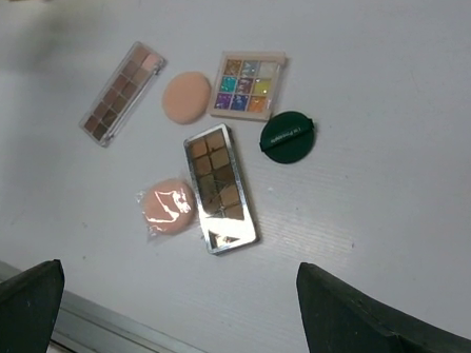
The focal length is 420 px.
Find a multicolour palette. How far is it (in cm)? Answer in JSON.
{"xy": [249, 77], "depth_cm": 43.0}
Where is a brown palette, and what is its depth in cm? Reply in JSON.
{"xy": [228, 224], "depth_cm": 41.1}
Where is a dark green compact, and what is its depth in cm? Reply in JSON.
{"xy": [288, 133], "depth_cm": 39.2}
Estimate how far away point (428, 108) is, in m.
0.348
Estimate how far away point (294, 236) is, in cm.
38.3
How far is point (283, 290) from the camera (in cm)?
38.0
